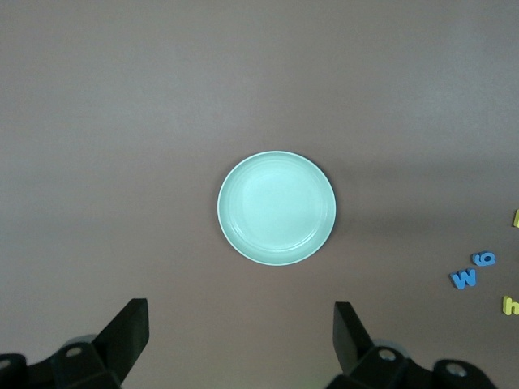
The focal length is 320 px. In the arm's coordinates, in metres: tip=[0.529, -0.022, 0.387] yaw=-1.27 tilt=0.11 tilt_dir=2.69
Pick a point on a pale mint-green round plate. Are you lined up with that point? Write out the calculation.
Pale mint-green round plate: at (276, 198)
Going straight down, the gripper lands at: (273, 195)
Offset right in the picture ~ 0.006 m
Offset up in the picture ~ -0.006 m
Picture right, in the arm's axes = (cos(yaw), sin(yaw)) = (cos(-1.27), sin(-1.27)) = (0.296, -0.955)
Picture up, in the arm's axes = (-sin(yaw), cos(yaw)) = (0.955, 0.296)
Move = offset right * picture right + offset up * picture up = 0.006 * (0.296, -0.955) + (-0.006) * (0.955, 0.296) = (-0.004, -0.008) m
New position = tip + move = (0.529, -0.022) + (-0.004, -0.008) = (0.525, -0.030) m
Distance to move = sqrt((-0.004)**2 + (-0.008)**2) = 0.009 m
Lined up (within 0.02 m)? 0.009 < 0.02, so yes
